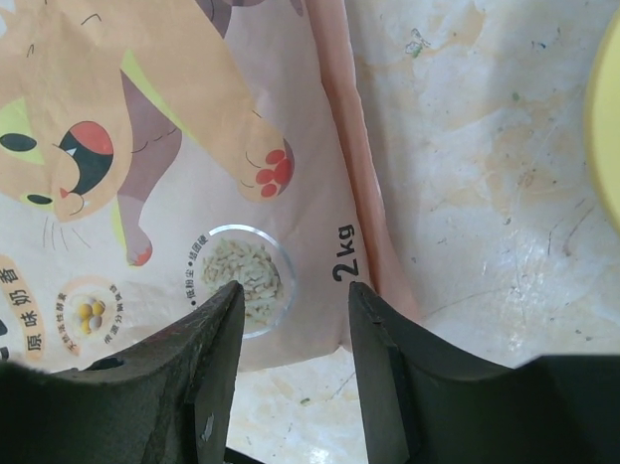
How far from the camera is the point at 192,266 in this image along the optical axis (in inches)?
6.29

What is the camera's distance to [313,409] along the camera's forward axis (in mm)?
237

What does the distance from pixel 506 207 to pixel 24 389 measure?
8.04 inches

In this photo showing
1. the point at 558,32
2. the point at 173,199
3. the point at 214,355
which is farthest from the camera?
the point at 558,32

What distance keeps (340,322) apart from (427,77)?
0.430ft

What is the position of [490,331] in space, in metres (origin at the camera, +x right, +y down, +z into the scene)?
(0.094, 0.052, 0.202)

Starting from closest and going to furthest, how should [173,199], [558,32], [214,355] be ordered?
1. [214,355]
2. [173,199]
3. [558,32]

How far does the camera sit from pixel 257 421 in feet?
0.818

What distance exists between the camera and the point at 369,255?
174 mm

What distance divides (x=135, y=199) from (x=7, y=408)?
0.128 meters

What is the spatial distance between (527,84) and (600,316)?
0.385 feet

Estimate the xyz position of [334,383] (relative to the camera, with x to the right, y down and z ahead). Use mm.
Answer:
(15, 90, 231)

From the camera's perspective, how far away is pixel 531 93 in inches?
7.35

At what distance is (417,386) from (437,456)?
0.036 feet

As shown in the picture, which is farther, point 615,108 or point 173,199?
point 173,199

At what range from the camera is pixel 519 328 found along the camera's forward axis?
0.649 feet

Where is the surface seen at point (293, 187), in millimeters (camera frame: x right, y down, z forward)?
(-7, -18, 158)

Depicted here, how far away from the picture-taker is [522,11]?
0.185m

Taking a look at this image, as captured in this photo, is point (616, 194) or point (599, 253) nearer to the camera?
point (616, 194)

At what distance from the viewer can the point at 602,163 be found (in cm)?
11.2

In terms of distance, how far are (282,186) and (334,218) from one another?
0.083 feet

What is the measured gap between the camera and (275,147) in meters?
0.153
